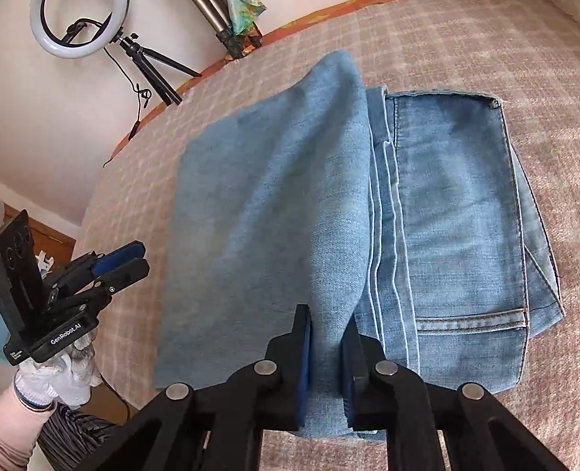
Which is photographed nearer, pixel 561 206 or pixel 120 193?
pixel 561 206

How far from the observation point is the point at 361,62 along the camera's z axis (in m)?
0.267

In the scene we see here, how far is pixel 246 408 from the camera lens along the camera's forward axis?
0.060 m

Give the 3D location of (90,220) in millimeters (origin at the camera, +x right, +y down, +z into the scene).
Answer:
(-540, -40, 628)

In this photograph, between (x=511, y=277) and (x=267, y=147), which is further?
(x=267, y=147)

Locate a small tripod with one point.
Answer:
[81,6]

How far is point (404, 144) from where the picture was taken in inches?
6.57

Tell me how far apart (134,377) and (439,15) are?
58.2cm

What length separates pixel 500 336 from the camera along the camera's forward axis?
0.353 ft

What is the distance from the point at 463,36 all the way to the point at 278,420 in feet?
1.167

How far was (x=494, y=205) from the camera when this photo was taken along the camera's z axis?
5.11 inches

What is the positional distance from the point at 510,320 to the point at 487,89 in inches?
7.50

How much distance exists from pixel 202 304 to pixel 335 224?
130 mm

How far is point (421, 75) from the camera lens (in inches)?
8.53

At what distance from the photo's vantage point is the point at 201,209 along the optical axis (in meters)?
0.240

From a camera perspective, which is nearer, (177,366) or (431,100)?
(431,100)

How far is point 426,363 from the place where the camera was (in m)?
0.123

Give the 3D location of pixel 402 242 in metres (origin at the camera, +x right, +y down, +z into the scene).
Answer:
(0.060, 0.004, 0.144)
